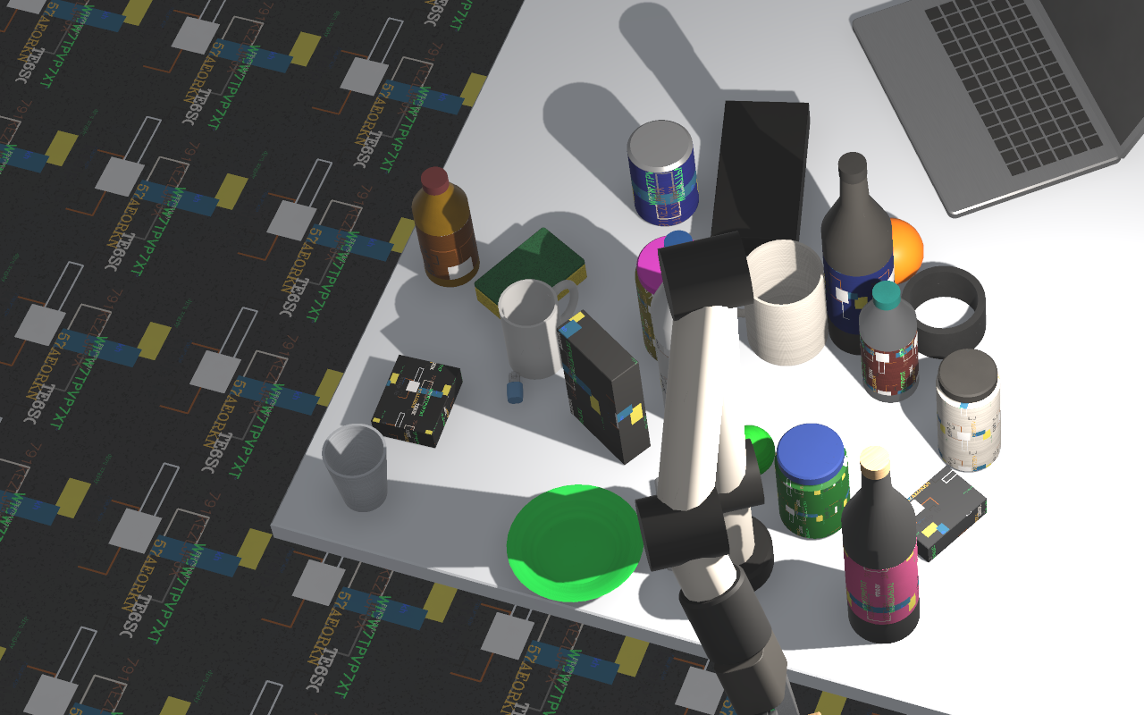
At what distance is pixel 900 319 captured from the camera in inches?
166.21

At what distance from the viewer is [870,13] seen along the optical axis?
462.3 cm

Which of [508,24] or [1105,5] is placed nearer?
[1105,5]

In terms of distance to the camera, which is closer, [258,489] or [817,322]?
[817,322]

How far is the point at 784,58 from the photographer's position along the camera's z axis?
4.611 metres

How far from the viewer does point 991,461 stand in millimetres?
4257

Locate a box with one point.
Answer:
(603, 387)

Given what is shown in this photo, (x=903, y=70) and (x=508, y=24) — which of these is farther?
(x=508, y=24)

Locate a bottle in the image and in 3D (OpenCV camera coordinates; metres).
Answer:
(880,554), at (0.313, 0.200, 4.007)

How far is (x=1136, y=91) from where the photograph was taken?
4451 millimetres

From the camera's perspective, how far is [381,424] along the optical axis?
4344 mm

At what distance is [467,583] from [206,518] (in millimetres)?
1110

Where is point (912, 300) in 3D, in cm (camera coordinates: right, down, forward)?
(37.7, -6.3, 437.1)

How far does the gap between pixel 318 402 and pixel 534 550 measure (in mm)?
1184

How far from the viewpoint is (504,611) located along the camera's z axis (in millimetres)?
5173

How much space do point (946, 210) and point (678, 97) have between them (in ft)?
1.159

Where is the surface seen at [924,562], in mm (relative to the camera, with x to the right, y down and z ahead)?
(375, 218, 4206)

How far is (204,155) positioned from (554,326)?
1.439m

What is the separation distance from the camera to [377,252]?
18.125 ft
